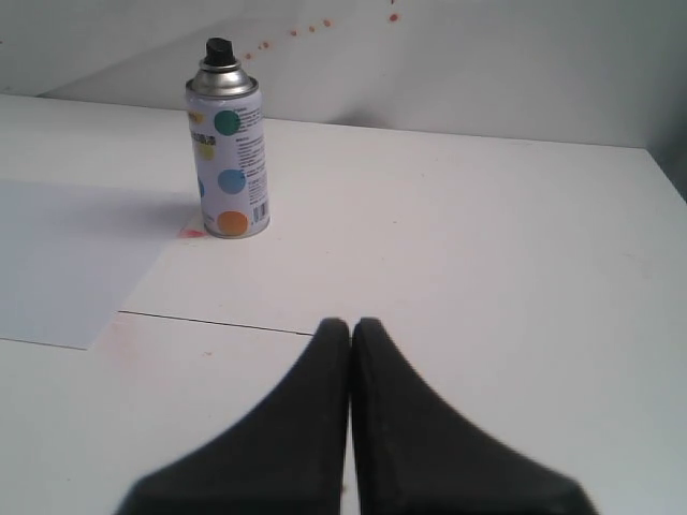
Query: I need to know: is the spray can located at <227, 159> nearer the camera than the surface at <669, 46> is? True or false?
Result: True.
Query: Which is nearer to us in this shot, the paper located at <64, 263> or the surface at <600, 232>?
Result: paper located at <64, 263>
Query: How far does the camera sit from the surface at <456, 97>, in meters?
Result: 0.679
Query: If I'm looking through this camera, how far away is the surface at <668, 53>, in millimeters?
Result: 612
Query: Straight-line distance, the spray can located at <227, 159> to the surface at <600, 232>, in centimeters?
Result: 35.7
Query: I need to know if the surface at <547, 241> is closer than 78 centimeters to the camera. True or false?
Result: True.
